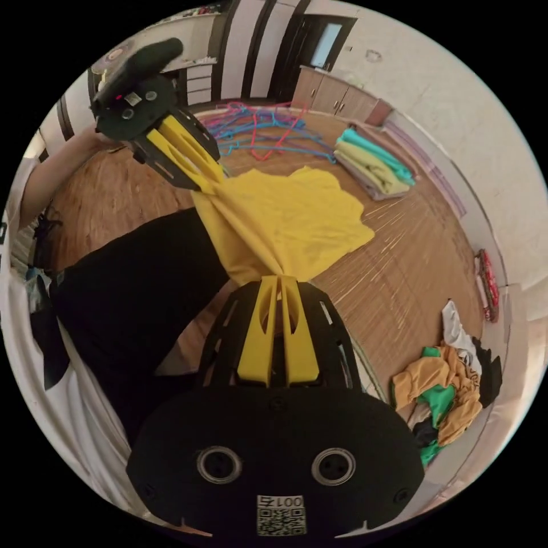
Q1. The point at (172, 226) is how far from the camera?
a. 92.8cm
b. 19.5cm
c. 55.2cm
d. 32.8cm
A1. b.

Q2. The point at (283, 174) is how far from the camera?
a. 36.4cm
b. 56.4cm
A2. a.

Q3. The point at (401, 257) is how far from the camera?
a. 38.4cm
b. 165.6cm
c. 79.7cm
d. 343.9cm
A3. a.

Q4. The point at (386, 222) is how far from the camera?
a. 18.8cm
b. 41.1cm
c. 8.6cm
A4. b.

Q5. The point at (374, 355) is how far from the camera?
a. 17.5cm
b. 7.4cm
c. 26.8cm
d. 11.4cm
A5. c.

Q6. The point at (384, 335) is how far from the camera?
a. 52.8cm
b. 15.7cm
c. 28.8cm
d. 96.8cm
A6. c.

